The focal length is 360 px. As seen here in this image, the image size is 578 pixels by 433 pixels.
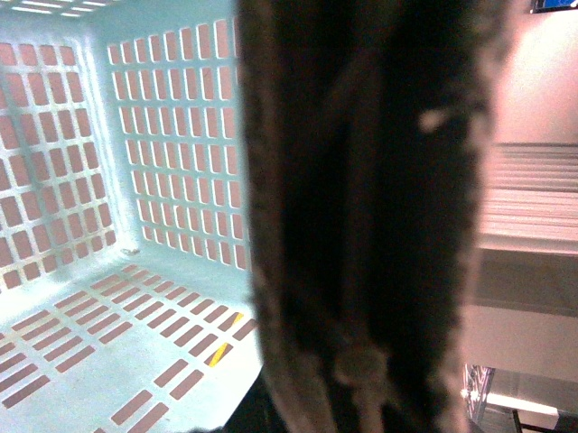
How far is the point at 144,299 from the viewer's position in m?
0.284

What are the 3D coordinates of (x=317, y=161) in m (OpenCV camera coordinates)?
(0.005, -0.010, 0.063)

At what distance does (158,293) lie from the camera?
28.9cm

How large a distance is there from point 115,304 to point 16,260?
78mm

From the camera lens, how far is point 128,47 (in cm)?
26.0

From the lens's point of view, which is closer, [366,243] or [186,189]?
[366,243]

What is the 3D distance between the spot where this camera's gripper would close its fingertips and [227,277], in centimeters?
20.6

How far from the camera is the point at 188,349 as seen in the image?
0.242m

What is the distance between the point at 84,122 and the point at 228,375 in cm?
22.2

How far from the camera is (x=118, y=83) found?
0.908 feet

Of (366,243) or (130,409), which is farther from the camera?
(130,409)

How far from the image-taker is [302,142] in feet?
0.205

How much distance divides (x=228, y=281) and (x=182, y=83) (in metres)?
0.155

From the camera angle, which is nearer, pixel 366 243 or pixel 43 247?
pixel 366 243

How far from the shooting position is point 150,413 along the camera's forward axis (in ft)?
0.676

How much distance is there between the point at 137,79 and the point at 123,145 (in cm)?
5.7

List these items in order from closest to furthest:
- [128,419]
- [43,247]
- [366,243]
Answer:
[366,243], [128,419], [43,247]

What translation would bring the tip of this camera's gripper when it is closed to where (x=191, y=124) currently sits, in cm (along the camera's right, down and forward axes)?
(-8.1, -9.3, 16.4)

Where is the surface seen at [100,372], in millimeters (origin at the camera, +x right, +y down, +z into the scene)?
(-120, 97, 229)

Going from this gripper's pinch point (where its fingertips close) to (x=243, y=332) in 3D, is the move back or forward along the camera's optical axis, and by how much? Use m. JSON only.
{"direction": "forward", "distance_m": 0.151}

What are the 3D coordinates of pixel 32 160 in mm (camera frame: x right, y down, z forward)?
(-186, -44, 260)

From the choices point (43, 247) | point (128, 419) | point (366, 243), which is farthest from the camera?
point (43, 247)

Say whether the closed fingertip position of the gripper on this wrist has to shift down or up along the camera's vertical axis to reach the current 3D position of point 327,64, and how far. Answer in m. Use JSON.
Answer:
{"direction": "up", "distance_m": 0.047}

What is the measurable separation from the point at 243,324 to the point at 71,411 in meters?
0.112

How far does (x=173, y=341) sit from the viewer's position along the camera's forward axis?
248 mm

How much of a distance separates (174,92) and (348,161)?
0.236 m

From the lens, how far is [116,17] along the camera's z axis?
252mm
